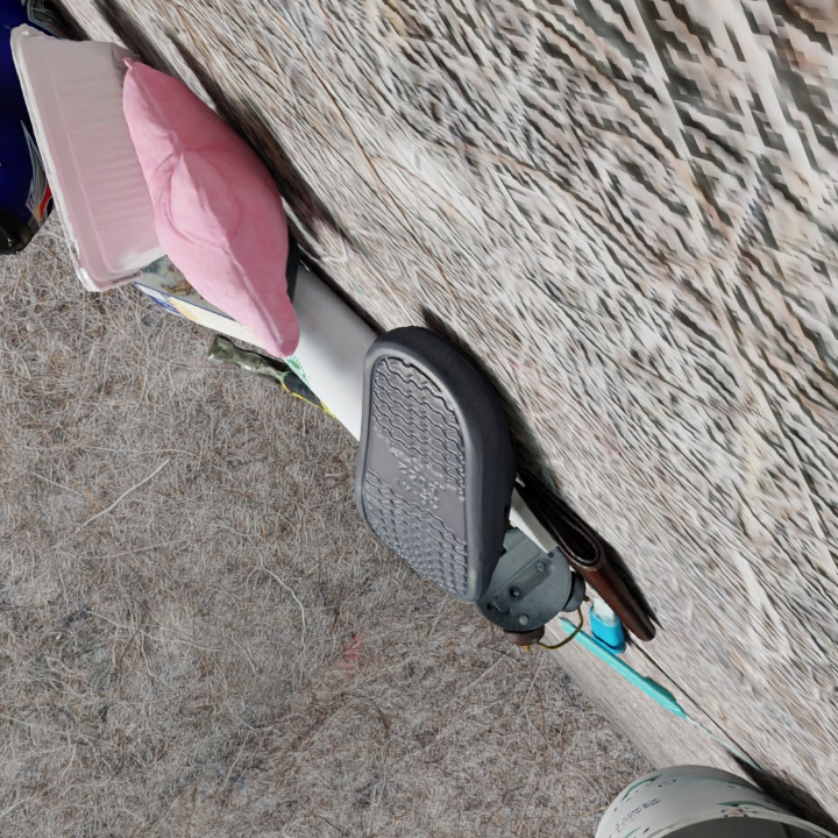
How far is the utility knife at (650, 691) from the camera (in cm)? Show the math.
Edge pixels: (560, 624), (752, 761)
True span across the view ≈ 20.0 cm
Span in the image = √((752 - 560)² + (761 - 624)²) = 236 px
Focal length ≈ 1070 px
Depth = focal length × true span / span in the image = 1070 × 20.0 / 236 = 90.7 cm
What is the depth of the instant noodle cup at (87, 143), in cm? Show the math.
Edge pixels: (34, 28), (106, 291)
True span across the view ≈ 18.8 cm
Span in the image = √((106 - 34)² + (291 - 28)²) = 273 px
Depth = focal length × true span / span in the image = 1070 × 18.8 / 273 = 73.7 cm
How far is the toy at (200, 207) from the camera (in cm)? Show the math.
Edge pixels: (128, 60), (292, 354)
True span across the view ≈ 20.2 cm
Span in the image = √((292 - 128)² + (354 - 60)²) = 337 px
Depth = focal length × true span / span in the image = 1070 × 20.2 / 337 = 64.1 cm
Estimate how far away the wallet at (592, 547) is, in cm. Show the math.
Edge pixels: (522, 472), (654, 637)
True span across the view ≈ 14.0 cm
Span in the image = √((654 - 522)² + (637 - 472)²) = 211 px
Depth = focal length × true span / span in the image = 1070 × 14.0 / 211 = 71.0 cm
